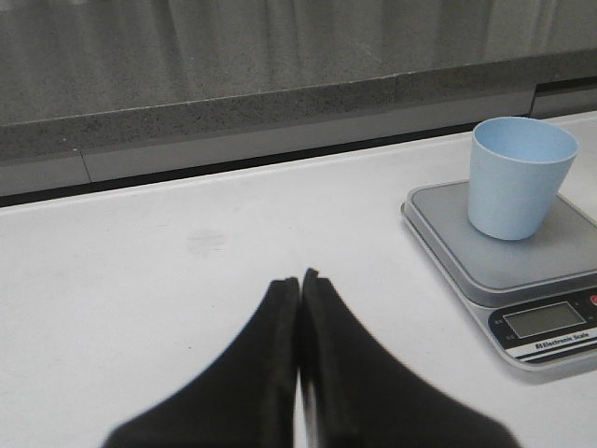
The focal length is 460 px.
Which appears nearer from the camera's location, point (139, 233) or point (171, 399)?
point (171, 399)

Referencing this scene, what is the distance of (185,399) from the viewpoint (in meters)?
0.066

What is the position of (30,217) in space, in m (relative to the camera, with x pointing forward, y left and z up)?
(0.506, 0.295, -0.016)

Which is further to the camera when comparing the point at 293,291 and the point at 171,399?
the point at 293,291

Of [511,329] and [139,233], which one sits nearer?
[511,329]

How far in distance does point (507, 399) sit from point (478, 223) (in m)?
0.144

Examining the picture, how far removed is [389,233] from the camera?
458 millimetres

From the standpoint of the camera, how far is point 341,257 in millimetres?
432

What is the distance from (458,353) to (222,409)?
1.028 ft

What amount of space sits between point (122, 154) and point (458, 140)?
1.402ft

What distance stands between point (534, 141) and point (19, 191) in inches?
21.23

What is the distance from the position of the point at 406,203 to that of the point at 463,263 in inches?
3.77

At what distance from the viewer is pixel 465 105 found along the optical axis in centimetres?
62.3

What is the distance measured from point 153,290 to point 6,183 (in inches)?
9.90

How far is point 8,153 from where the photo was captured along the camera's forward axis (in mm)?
490

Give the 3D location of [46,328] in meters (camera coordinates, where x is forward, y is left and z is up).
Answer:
(0.376, 0.206, -0.102)

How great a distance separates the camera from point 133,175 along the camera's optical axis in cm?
55.4

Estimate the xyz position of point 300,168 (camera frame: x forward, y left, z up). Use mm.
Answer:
(572, -2, 44)

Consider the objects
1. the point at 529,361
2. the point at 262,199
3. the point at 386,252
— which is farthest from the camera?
the point at 262,199

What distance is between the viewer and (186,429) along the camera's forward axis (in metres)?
0.058

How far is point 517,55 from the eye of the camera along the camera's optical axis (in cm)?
59.9

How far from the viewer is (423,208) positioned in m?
0.432

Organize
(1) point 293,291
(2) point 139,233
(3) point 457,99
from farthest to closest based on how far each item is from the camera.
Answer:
(3) point 457,99
(2) point 139,233
(1) point 293,291
